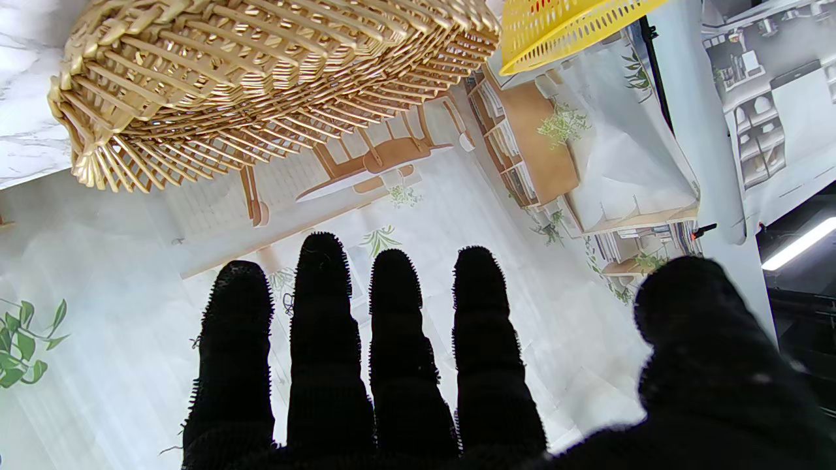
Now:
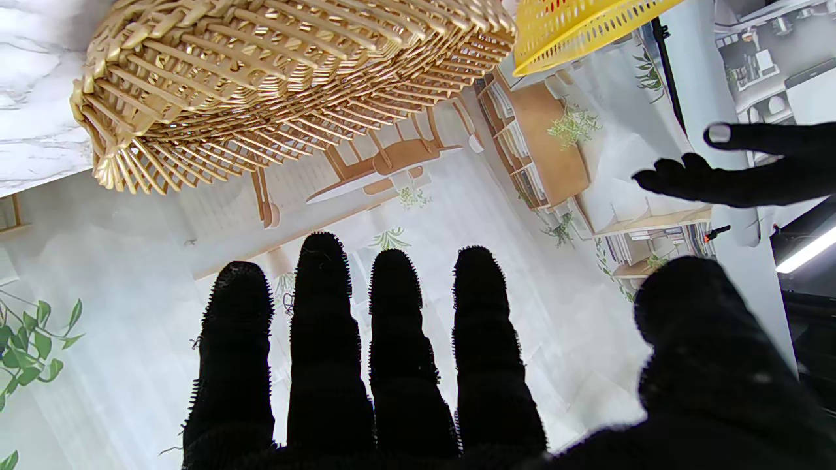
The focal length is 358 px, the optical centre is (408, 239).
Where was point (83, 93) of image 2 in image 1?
[61, 89]
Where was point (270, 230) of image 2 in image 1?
[260, 228]
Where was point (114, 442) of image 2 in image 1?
[101, 444]
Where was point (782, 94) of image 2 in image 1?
[768, 94]
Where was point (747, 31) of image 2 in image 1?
[733, 32]
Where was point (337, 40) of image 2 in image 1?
[318, 38]
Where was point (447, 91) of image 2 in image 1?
[434, 90]
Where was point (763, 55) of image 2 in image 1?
[749, 56]
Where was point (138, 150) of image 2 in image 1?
[120, 148]
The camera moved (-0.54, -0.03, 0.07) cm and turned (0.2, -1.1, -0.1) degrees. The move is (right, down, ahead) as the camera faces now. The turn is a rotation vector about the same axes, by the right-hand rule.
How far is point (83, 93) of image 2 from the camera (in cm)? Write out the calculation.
Same point in image 1: (61, 89)
Lens distortion: small
Corrected for the turn = (61, 89) rotated by (-0.2, 1.1, 0.1) degrees = (75, 93)
Parallax in x = 75 - 83 = -8 px, too small to triangulate
Estimated depth ≈ 17.8 cm
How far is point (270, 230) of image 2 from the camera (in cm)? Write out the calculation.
Same point in image 1: (260, 228)
Lens distortion: small
Corrected for the turn = (260, 228) rotated by (-0.2, 1.1, 0.1) degrees = (268, 229)
Parallax in x = 268 - 270 = -2 px, too small to triangulate
Estimated depth ≈ 66.2 cm
